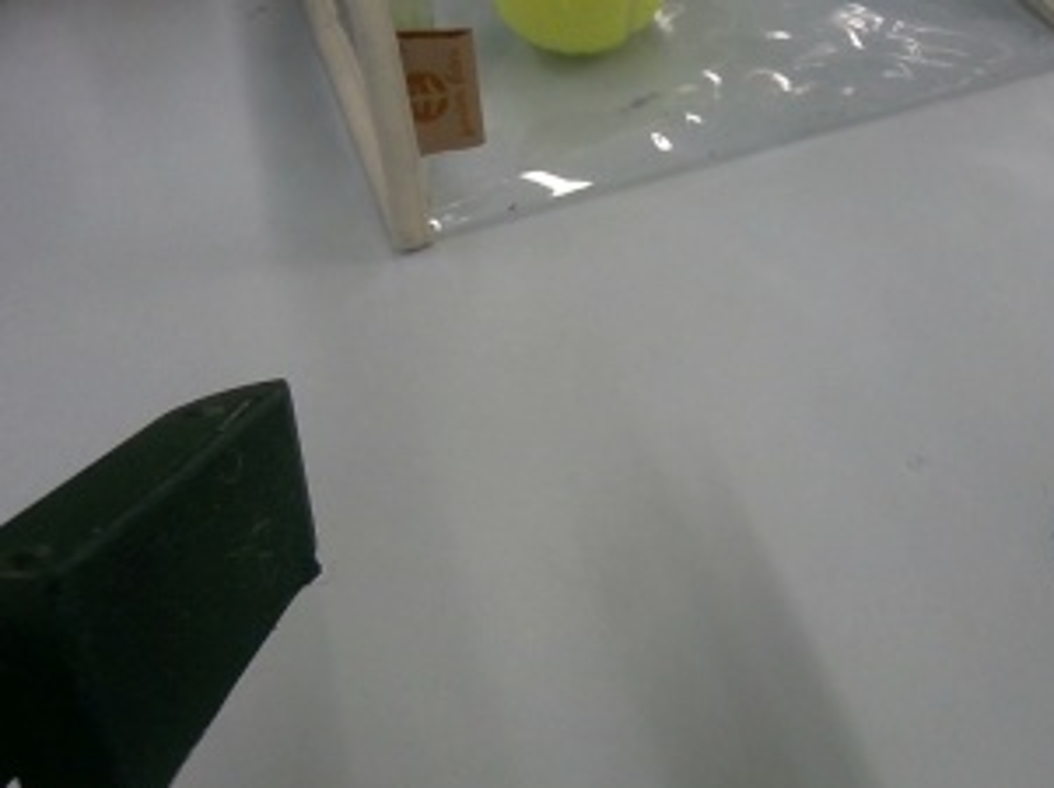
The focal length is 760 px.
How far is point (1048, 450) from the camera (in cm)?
17.8
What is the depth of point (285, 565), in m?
0.082
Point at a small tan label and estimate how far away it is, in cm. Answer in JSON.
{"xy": [435, 50], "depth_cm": 17.4}
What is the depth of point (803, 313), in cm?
20.1
